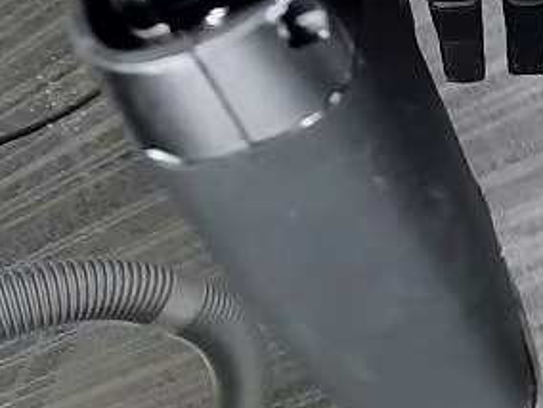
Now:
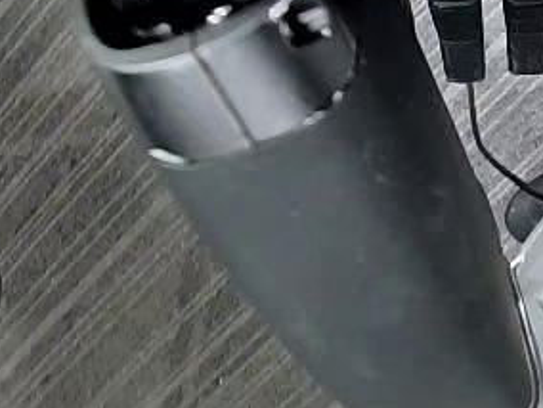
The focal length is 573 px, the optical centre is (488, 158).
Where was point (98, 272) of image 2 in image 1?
hidden
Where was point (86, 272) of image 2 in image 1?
hidden
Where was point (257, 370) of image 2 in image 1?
hidden
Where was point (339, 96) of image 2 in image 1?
on the gripper
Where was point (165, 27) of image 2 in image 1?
on the gripper
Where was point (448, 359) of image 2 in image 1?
on the gripper
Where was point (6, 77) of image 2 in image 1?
out of view
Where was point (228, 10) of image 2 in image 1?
on the gripper
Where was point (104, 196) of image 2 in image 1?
out of view
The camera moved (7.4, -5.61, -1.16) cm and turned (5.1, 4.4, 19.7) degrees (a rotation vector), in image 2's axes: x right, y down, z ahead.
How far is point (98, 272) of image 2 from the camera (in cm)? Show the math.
Match in image 1: hidden, so can't triangulate
Depth ≈ 68.0 cm
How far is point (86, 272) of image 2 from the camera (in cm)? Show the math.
Match in image 1: hidden, so can't triangulate
Depth ≈ 68.3 cm
